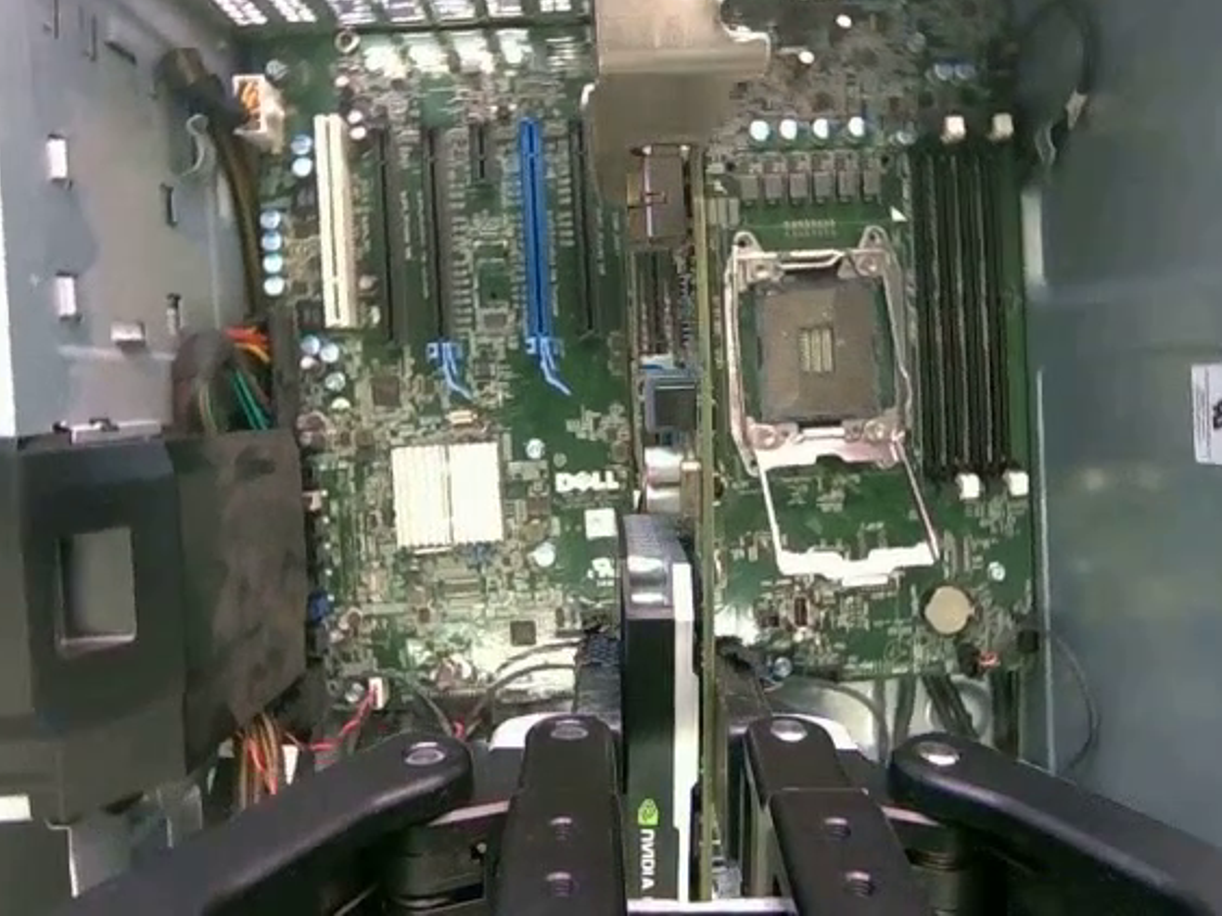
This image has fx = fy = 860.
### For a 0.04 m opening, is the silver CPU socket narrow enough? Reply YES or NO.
NO.

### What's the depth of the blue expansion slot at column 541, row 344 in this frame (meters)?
0.345

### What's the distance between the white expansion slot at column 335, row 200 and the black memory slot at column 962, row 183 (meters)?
0.261

